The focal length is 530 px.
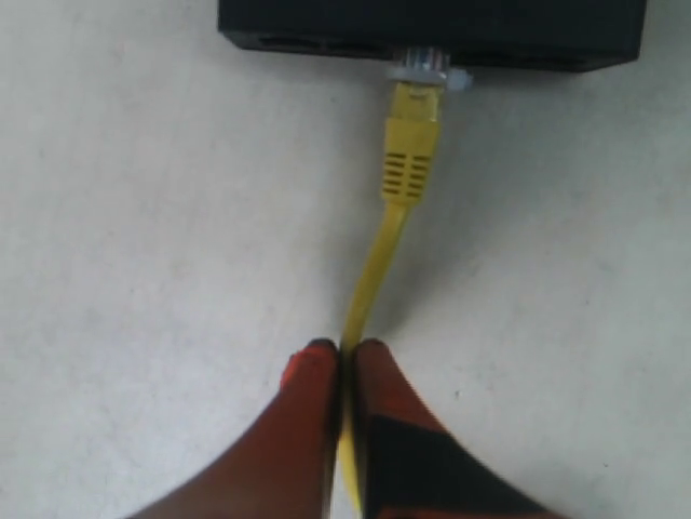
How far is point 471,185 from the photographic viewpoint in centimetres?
13.2

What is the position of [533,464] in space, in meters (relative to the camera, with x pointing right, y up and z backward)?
(0.052, -0.062, -0.146)

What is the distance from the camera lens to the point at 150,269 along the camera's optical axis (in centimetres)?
13.4

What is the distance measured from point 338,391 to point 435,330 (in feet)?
0.142

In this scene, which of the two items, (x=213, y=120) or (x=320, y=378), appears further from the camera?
(x=213, y=120)

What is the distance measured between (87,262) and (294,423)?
8.1cm

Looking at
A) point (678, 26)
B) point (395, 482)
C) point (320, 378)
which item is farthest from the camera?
point (678, 26)

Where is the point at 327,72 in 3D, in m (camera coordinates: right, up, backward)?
(-0.004, 0.039, -0.126)

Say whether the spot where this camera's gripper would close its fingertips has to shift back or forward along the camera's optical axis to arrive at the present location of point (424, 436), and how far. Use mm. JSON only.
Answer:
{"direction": "back", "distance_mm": 41}

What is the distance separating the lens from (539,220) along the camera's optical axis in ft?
0.438

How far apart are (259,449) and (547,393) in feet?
0.315

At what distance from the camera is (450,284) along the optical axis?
136mm

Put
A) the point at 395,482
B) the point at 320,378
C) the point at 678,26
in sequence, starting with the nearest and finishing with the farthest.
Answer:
the point at 395,482 < the point at 320,378 < the point at 678,26

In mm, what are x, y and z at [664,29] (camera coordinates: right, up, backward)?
(75, 48, -126)

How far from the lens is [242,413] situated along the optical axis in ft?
0.465

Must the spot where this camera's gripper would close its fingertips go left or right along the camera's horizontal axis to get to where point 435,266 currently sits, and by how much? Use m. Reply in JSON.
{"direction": "right", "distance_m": 0.022}

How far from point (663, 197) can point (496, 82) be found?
0.051m

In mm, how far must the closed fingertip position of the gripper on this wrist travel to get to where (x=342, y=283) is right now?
25

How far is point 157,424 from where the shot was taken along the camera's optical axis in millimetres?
142

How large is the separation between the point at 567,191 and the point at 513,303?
1.22 inches

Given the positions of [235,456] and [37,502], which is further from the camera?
[37,502]

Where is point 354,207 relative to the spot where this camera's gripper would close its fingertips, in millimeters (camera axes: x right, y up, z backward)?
(1, 39, -13)

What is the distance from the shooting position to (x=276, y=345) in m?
0.138

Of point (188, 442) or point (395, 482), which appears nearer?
point (395, 482)

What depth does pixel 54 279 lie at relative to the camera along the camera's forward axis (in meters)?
0.134

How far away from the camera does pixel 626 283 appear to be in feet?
0.449

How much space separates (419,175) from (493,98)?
0.036m
